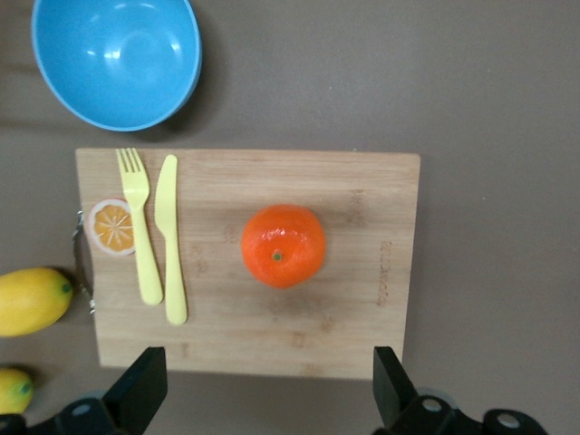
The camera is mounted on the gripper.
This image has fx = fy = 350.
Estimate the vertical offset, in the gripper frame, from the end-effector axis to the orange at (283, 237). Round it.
It's 4 cm up.
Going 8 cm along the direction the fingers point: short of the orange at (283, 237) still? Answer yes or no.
yes
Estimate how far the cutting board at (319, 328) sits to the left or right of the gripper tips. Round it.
Approximately 4 cm to the right.
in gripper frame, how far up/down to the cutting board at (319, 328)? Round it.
The gripper should go 7 cm down.
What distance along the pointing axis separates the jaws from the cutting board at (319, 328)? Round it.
20 cm more.
